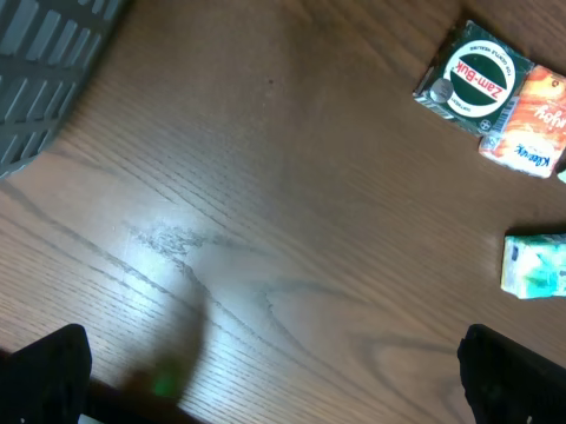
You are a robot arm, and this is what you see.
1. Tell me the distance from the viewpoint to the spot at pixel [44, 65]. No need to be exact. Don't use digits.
eight inches
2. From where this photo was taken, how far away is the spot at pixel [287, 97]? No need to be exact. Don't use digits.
twelve inches
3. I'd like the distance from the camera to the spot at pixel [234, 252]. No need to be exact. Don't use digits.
thirteen inches
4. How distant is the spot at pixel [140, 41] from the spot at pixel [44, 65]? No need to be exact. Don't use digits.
four inches
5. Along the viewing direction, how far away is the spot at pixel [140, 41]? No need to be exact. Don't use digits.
twelve inches
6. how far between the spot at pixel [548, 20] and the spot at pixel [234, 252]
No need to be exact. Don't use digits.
thirteen inches
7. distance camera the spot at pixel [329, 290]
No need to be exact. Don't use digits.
fourteen inches
